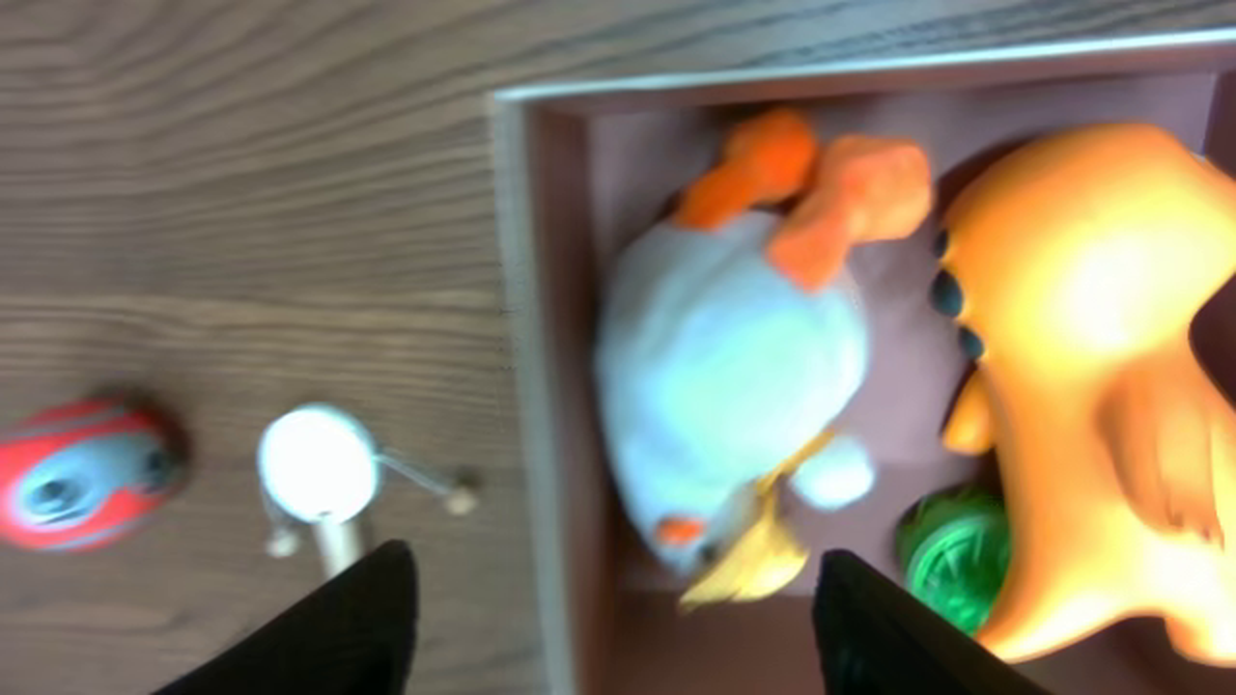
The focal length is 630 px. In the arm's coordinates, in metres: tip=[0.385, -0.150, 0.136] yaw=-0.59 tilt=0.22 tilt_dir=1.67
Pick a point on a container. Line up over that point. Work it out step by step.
Container: pixel (607, 143)
Where the gripper would land: (654, 407)
Gap right in the image ~ -0.024 m
Gap up in the image ~ 0.066 m
Image right, in the arm's axes = (cos(yaw), sin(yaw)) = (cos(-0.59), sin(-0.59)) = (0.831, -0.556)
Image up, in the arm's axes = (-sin(yaw), cos(yaw)) = (0.556, 0.831)
Move = gap right * image right + gap up * image up = -0.024 * (0.831, -0.556) + 0.066 * (0.556, 0.831) = (0.017, 0.068) m
Target = tip + move = (0.385, -0.150) + (0.017, 0.068) = (0.402, -0.082) m
Distance to move = sqrt(0.017**2 + 0.068**2) = 0.070 m
Lined up to begin with (within 0.02 m)? 0.070 >= 0.02, so no
